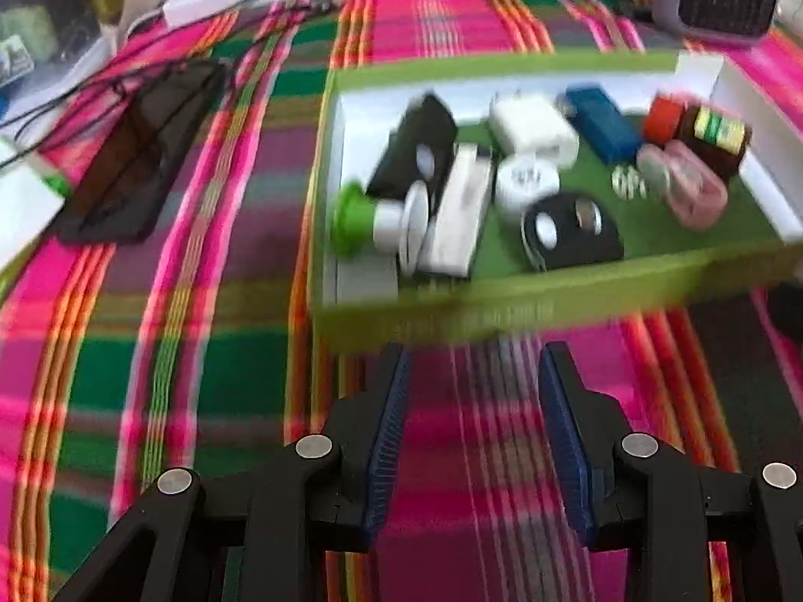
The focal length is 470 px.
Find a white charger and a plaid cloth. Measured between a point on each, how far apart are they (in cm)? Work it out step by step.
White charger: pixel (524, 122), depth ≈ 22.1 cm
Plaid cloth: pixel (124, 364), depth ≈ 15.6 cm
Offset across the image ≈ 20.5 cm
Depth offset = 22.1 − 15.6 = 6.5 cm
Straight-line distance = √(offset across the image² + depth offset²) = √(20.5² + 6.5²) = 21.5 cm
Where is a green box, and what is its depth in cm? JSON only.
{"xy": [362, 306], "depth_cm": 13.7}
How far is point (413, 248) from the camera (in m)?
0.172
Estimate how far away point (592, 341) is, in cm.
17.0
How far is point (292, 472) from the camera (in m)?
0.068
